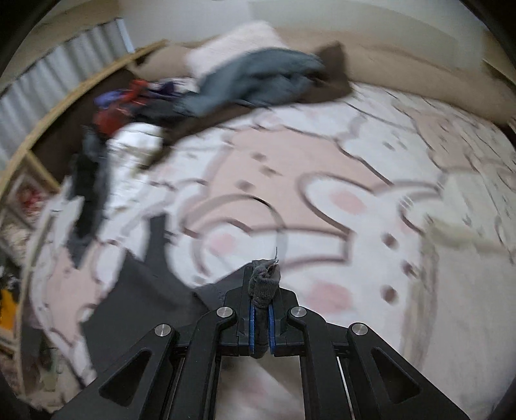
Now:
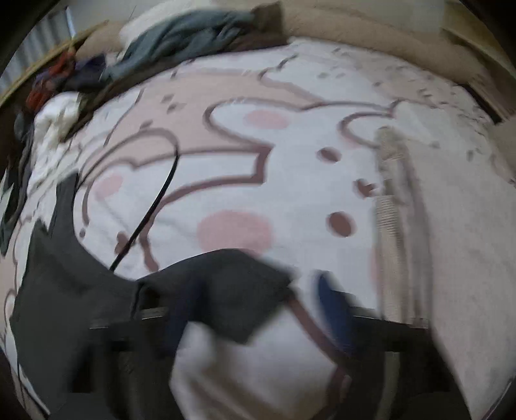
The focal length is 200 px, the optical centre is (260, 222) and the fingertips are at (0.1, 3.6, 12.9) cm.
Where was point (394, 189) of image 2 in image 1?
[425, 279]
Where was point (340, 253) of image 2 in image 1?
[387, 313]
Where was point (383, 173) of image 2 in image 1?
[423, 258]
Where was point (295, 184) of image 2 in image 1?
[368, 266]
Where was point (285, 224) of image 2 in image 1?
[359, 294]
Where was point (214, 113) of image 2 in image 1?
[307, 189]
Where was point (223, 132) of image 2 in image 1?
[316, 211]
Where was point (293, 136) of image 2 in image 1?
[368, 222]
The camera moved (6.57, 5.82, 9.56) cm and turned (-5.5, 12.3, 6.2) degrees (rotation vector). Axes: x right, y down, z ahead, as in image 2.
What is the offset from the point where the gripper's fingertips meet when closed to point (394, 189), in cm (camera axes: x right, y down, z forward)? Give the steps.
Match in image 1: (425, 279)
Lens distortion: too large to triangulate
Depth by eye ≈ 13.4 cm
Right of the camera ≈ 11.0 cm
Down from the camera ≈ -2.6 cm
Offset = (right, down, depth) - fingertips = (11.0, -2.6, 13.4) - (0.1, 3.6, 12.9) = (10.9, -6.2, 0.5) cm
Between the fingers? no
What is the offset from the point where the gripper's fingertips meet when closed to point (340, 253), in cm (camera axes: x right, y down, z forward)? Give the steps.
Match in image 1: (387, 313)
Lens distortion: too large to triangulate
Depth by eye ≈ 14.8 cm
Right of the camera ≈ 6.4 cm
Down from the camera ≈ 2.5 cm
Offset = (right, down, depth) - fingertips = (6.4, 2.5, 14.8) - (0.1, 3.6, 12.9) = (6.3, -1.1, 1.9) cm
Between the fingers? no
